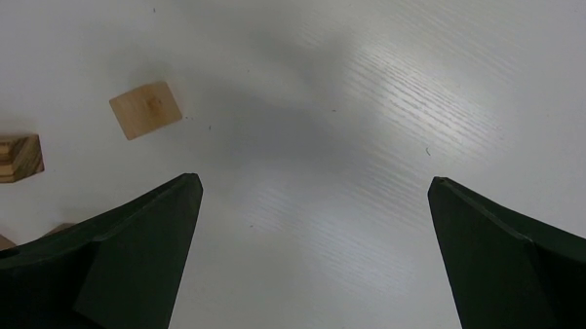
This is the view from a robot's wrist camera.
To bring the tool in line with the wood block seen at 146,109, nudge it left.
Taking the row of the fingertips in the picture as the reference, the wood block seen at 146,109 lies above it.
